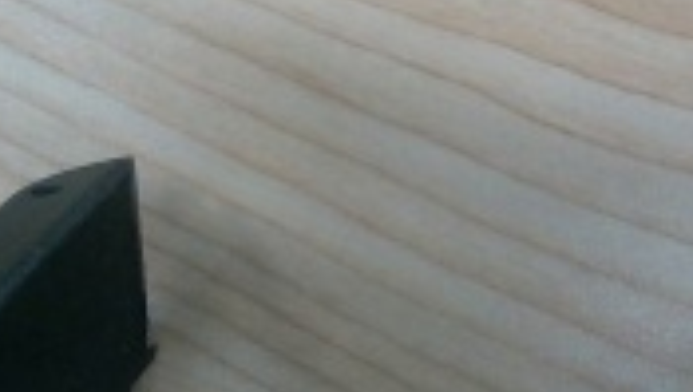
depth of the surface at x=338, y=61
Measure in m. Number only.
0.122
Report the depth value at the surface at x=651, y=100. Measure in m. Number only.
0.116
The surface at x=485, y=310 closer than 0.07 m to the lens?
No
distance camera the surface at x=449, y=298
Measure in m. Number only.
0.105
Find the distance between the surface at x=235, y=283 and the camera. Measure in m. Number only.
0.108
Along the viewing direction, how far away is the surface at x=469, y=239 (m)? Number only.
0.108
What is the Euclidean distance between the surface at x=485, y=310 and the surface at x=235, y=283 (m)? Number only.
0.031
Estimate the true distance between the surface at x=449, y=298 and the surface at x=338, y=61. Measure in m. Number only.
0.038
